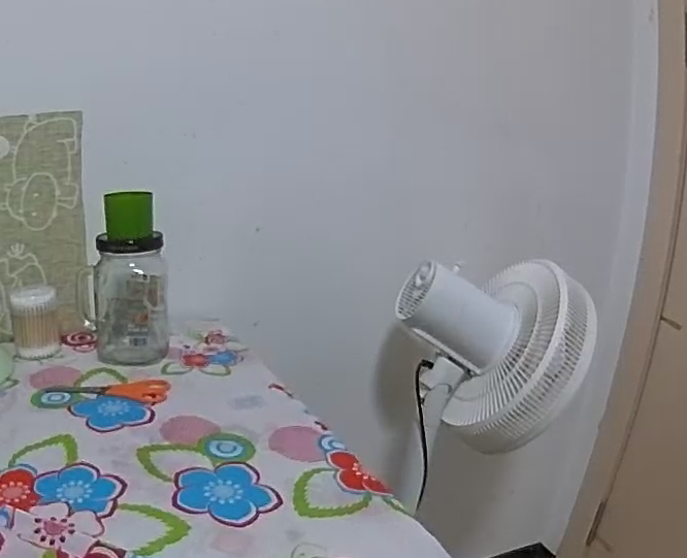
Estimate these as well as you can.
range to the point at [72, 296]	74cm
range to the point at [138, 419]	54cm
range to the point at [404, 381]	104cm
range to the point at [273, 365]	91cm
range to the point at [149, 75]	73cm
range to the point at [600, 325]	125cm
